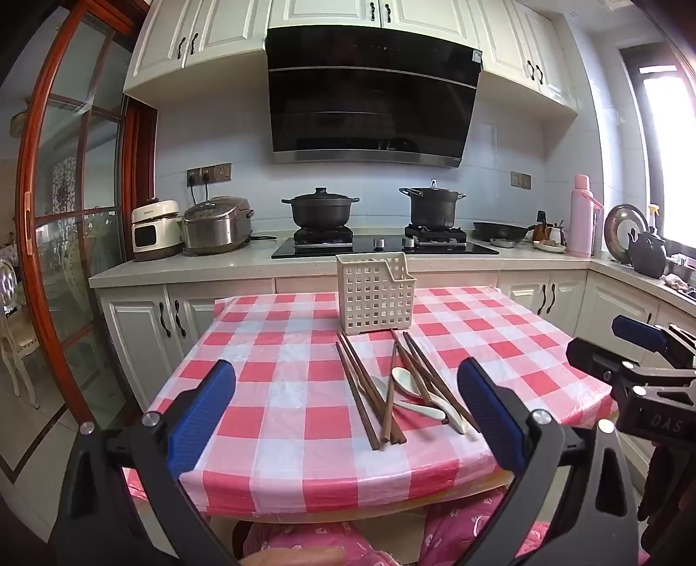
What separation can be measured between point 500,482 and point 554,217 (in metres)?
1.699

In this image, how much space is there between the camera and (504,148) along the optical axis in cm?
125.3

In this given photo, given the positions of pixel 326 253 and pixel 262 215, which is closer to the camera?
pixel 326 253

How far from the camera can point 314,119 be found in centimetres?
98.5

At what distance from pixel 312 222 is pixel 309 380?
2.228 feet

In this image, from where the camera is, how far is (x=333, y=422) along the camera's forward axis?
0.306 meters

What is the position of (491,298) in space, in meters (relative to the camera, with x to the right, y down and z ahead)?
(0.423, 0.035, 0.708)

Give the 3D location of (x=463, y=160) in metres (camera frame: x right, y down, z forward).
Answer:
(0.643, -0.696, 1.268)

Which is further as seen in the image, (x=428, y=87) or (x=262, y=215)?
(x=262, y=215)

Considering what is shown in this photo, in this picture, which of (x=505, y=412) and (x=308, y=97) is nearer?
(x=505, y=412)

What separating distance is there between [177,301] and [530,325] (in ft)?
3.351

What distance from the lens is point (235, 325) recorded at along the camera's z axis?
1.887 feet

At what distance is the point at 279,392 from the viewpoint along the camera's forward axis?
36.3 centimetres

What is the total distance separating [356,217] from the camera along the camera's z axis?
1.319 m

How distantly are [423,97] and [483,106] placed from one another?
589 millimetres

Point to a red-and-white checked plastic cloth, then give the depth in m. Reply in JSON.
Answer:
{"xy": [270, 362], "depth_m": 0.439}

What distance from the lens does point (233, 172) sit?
1.183m

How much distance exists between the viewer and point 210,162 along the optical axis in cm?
115.1
